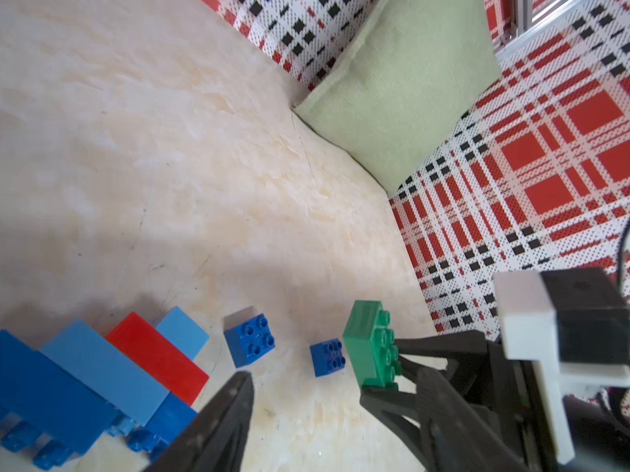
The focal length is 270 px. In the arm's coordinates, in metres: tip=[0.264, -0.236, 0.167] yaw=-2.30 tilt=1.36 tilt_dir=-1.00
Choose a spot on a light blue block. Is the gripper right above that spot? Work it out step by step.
Light blue block: at (79, 349)
Spot straight below the gripper: (170, 428)
Error right in the picture ≈ -0.059 m
Error up in the picture ≈ 0.024 m
Picture right, in the arm's axes = (cos(yaw), sin(yaw)) = (cos(-2.30), sin(-2.30)) = (-0.666, -0.746)
Picture up, in the arm's axes = (-sin(yaw), cos(yaw)) = (0.746, -0.666)
Move = error right × picture right + error up × picture up = -0.059 × (-0.666, -0.746) + 0.024 × (0.746, -0.666) = (0.057, 0.028) m
Goal = tip + move = (0.264, -0.236) + (0.057, 0.028) = (0.321, -0.208) m
Distance to move = √(0.057² + 0.028²) = 0.064 m
Lined up (within 0.02 m)? 0.064 ≥ 0.02, so no
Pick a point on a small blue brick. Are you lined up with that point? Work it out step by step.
Small blue brick: at (328, 359)
Spot straight below the gripper: (170, 428)
Error right in the picture ≈ 0.145 m
Error up in the picture ≈ 0.076 m
Picture right, in the arm's axes = (cos(yaw), sin(yaw)) = (cos(-2.30), sin(-2.30)) = (-0.666, -0.746)
Picture up, in the arm's axes = (-sin(yaw), cos(yaw)) = (0.746, -0.666)
Move = error right × picture right + error up × picture up = 0.145 × (-0.666, -0.746) + 0.076 × (0.746, -0.666) = (-0.040, -0.159) m
Goal = tip + move = (0.264, -0.236) + (-0.040, -0.159) = (0.224, -0.395) m
Distance to move = √((-0.040)² + (-0.159)²) = 0.164 m
Lined up (within 0.02 m)? 0.164 ≥ 0.02, so no
